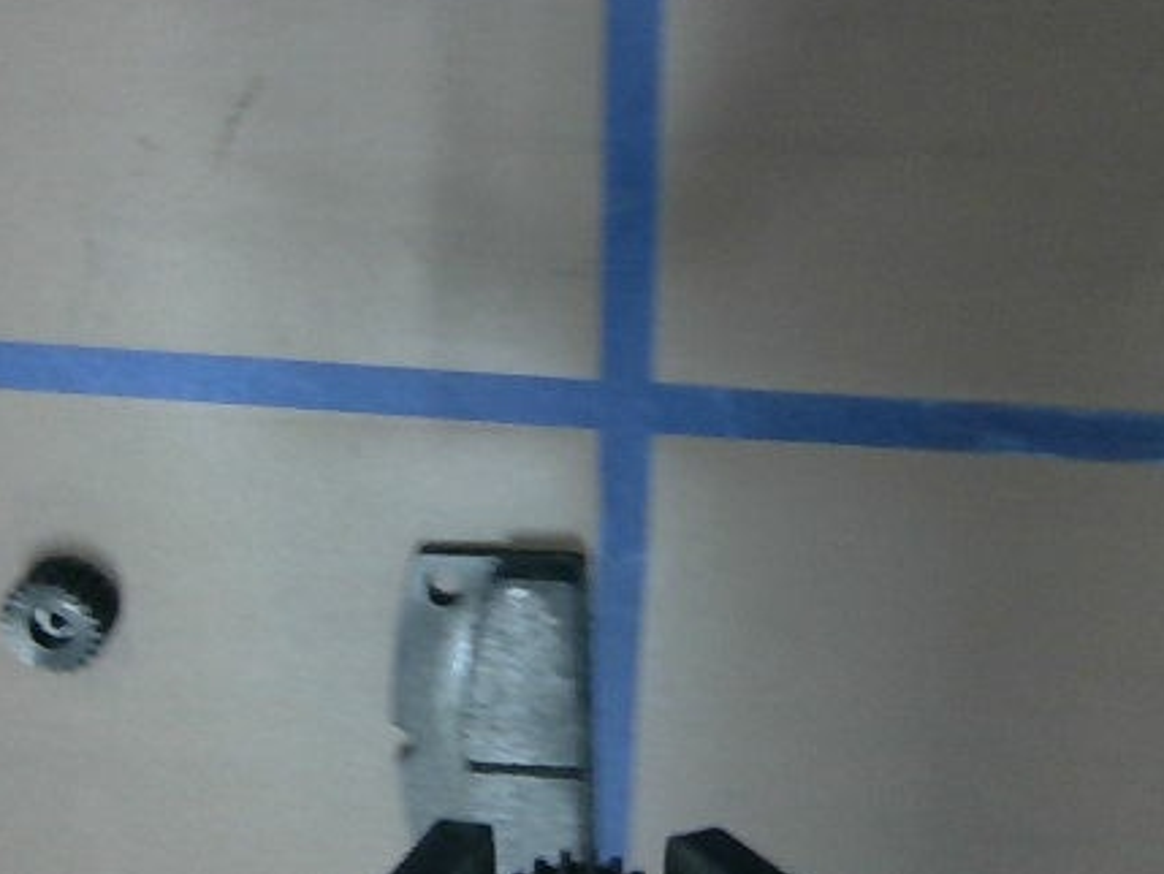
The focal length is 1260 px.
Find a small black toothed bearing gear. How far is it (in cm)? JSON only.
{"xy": [55, 617], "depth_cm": 25.8}
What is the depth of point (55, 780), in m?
0.282
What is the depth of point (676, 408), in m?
0.236
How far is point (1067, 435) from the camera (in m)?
0.230
